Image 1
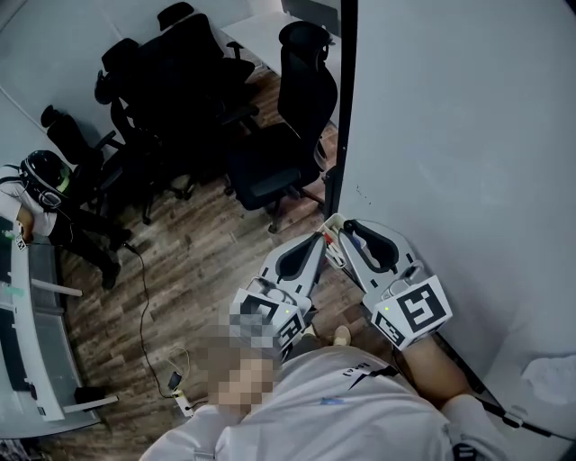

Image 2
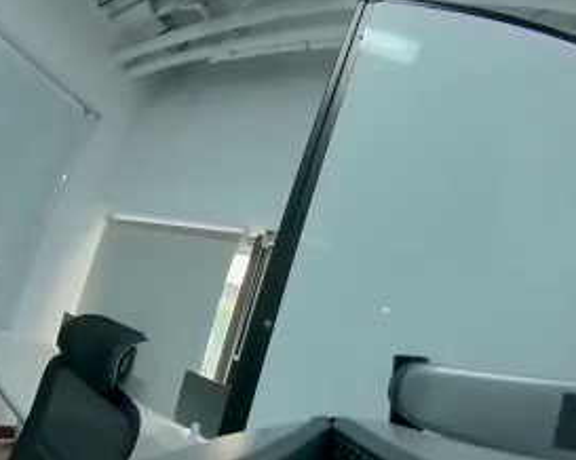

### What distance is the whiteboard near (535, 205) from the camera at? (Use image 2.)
23.3cm from the camera.

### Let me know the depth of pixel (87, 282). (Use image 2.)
Approximately 205.2cm.

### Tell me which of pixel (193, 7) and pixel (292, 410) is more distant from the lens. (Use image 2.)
Looks like pixel (193, 7).

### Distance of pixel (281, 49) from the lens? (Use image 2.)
Depth: 170.8cm.

